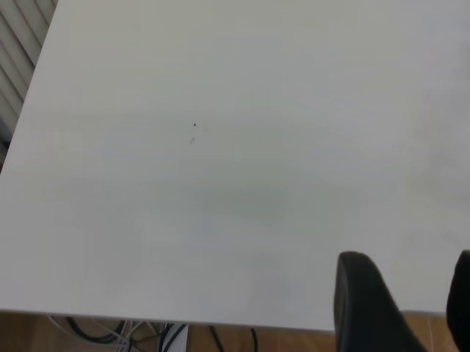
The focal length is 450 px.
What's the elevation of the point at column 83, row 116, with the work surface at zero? It's 0.0 inches up.
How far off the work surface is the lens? The camera is at 18.7 inches.
